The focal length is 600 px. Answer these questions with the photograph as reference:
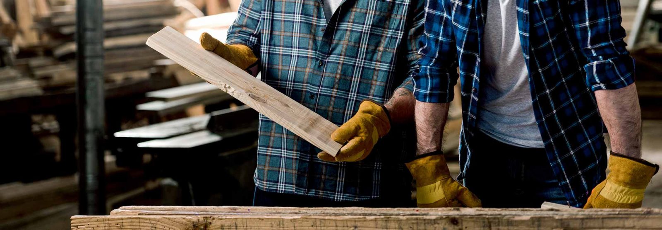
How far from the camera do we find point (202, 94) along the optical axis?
4.94m

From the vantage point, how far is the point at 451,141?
22.4 feet

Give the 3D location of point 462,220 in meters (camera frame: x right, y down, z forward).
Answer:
(0.30, 0.24, 1.35)

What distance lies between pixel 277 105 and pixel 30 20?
23.2 feet

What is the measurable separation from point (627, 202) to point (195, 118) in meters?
3.23

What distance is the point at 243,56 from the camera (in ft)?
6.61

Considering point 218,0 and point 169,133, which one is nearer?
point 169,133

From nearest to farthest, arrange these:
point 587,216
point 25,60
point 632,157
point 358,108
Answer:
point 587,216 < point 632,157 < point 358,108 < point 25,60

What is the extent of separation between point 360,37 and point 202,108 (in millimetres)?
6403

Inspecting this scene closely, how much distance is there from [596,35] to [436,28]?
44cm

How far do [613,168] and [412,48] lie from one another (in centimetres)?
71

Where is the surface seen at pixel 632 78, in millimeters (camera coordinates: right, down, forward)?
(779, -94, 1544)

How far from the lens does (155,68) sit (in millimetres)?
7094

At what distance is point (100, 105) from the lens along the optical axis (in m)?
3.43

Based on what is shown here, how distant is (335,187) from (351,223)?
0.65 meters

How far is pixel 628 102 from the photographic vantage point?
1.55m

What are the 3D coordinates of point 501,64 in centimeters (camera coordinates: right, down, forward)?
(50, -15, 175)

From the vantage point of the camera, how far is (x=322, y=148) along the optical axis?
5.82 ft

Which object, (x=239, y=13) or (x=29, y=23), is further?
(x=29, y=23)

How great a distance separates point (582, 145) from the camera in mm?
1743

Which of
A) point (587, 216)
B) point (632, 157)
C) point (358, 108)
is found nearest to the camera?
point (587, 216)

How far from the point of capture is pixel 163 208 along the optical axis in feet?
5.15

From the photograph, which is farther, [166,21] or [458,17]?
[166,21]
